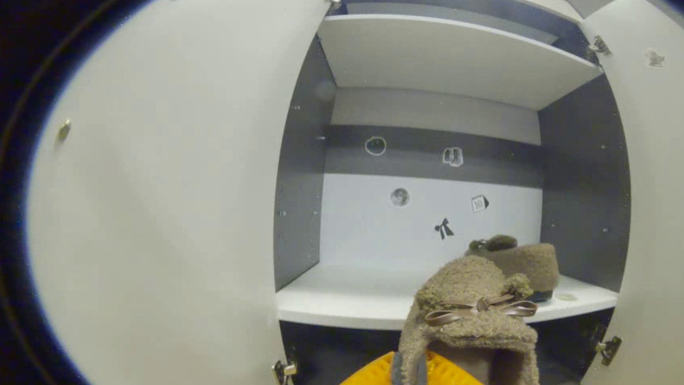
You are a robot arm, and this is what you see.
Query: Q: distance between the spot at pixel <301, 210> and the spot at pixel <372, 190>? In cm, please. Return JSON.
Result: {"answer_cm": 18.2}
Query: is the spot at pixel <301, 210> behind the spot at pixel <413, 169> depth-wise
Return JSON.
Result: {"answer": false}
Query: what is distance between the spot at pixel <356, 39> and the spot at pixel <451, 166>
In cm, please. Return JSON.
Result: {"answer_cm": 36.6}
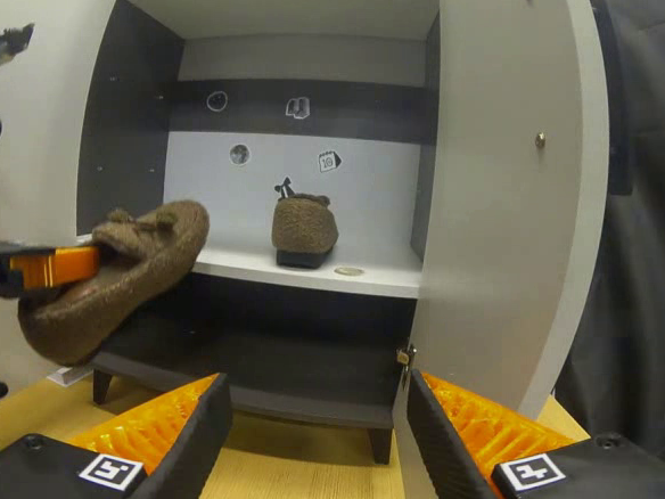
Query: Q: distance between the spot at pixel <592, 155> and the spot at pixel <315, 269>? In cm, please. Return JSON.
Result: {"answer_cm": 34.6}
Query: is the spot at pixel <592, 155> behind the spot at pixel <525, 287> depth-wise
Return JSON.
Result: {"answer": false}
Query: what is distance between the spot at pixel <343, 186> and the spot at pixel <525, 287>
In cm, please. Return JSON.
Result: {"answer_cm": 56.5}
